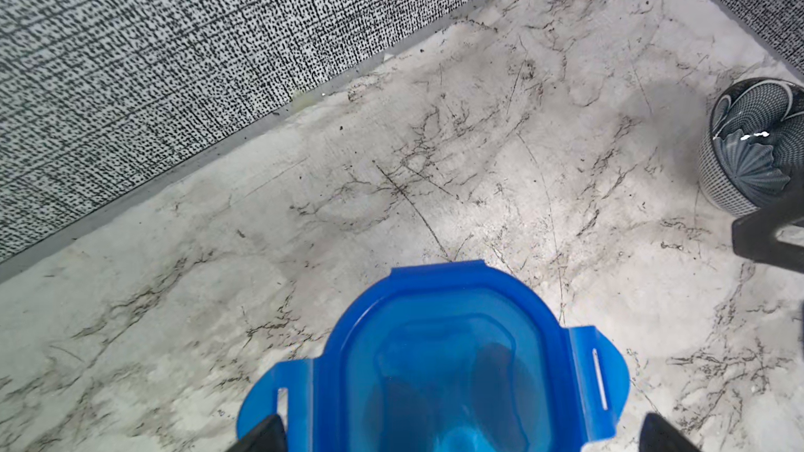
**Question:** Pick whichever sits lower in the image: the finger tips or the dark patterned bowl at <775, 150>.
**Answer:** the finger tips

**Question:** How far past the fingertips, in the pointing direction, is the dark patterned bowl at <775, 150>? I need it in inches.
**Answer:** 8.8 inches

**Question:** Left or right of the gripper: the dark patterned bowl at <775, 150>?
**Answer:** right

